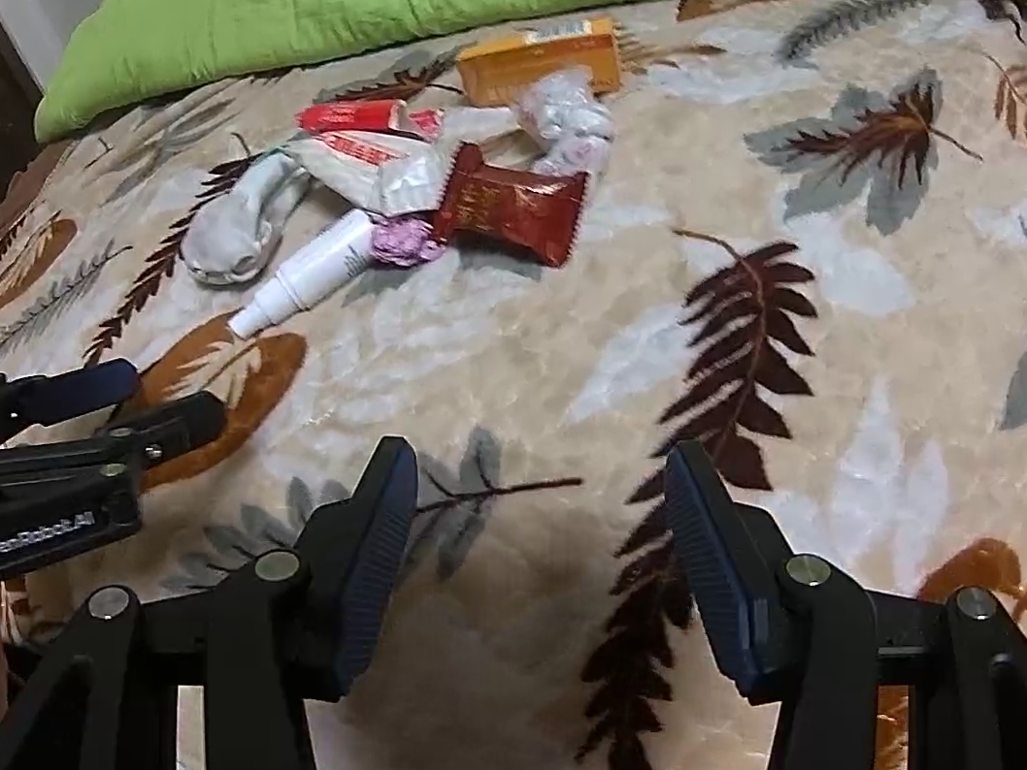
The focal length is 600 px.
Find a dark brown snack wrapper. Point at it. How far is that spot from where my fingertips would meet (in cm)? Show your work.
Where the fingertips would meet: pixel (544, 462), depth ~ 12.9 cm
Dark brown snack wrapper: pixel (519, 208), depth ~ 27.5 cm
Ahead = object depth - fingertip depth = 27.5 - 12.9 = 14.6 cm
Right of the fingertips ~ -1.0 cm
Down from the fingertips ~ -7.8 cm
Straight-line distance = sqrt(ahead**2 + right**2 + down**2) = sqrt(14.6**2 + (-1.0)**2 + (-7.8)**2) = 16.6 cm
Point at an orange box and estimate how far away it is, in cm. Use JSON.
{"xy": [498, 68], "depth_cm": 36.8}
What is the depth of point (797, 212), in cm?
27.2
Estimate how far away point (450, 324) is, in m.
0.27
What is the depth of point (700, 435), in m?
0.20
